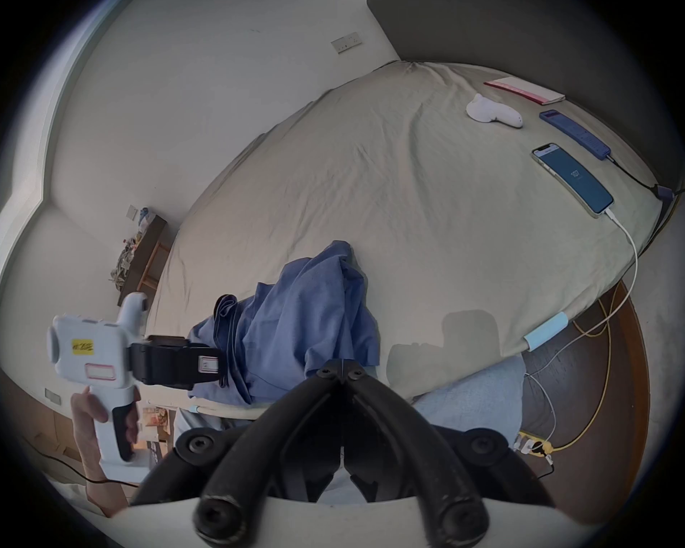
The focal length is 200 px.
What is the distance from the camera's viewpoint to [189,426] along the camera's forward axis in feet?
0.944

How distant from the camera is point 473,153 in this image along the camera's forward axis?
0.249 metres

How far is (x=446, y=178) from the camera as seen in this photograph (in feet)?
0.834

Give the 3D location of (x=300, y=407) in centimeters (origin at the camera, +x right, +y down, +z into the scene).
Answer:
(-1.6, 5.0, 6.5)

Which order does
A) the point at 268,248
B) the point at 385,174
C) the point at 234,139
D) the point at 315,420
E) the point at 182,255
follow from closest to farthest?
the point at 315,420 < the point at 385,174 < the point at 268,248 < the point at 182,255 < the point at 234,139

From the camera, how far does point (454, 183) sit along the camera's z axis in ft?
0.801

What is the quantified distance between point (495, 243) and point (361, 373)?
20.1 centimetres

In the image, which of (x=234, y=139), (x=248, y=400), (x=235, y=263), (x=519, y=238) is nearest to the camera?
(x=519, y=238)

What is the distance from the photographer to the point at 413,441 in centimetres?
4.6

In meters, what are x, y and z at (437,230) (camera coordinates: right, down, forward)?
(0.115, -0.053, 0.228)

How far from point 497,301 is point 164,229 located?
7.340 feet

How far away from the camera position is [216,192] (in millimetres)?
990

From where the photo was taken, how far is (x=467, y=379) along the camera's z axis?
5.87 inches

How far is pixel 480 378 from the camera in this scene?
0.143 meters

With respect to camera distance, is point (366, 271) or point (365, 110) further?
point (365, 110)

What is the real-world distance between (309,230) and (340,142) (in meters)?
0.295

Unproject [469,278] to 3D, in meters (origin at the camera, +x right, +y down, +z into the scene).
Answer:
(0.131, 0.005, 0.185)

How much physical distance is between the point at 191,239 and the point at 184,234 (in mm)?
318

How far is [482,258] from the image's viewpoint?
0.185 meters

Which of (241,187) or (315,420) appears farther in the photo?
(241,187)

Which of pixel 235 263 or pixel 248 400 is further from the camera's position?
pixel 235 263

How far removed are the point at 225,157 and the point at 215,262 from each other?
3.821 ft

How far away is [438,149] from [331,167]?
9.15 inches
